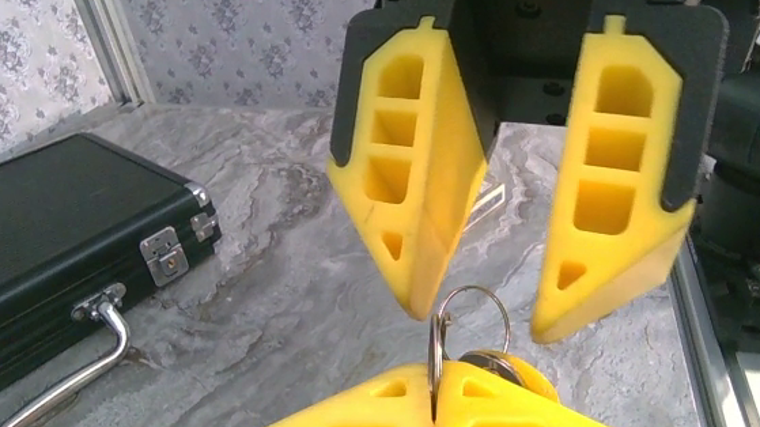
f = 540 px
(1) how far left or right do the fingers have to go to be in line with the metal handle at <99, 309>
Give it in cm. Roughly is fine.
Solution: 22 cm left
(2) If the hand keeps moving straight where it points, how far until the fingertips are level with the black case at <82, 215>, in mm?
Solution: 264 mm
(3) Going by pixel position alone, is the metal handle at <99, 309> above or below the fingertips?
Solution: above
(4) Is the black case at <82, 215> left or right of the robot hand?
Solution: left
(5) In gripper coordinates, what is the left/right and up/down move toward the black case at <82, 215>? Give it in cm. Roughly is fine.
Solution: 25 cm left, then 10 cm down
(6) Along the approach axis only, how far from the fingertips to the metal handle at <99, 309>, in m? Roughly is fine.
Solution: 0.21 m
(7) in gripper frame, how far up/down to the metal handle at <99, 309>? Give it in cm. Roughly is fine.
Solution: 15 cm down
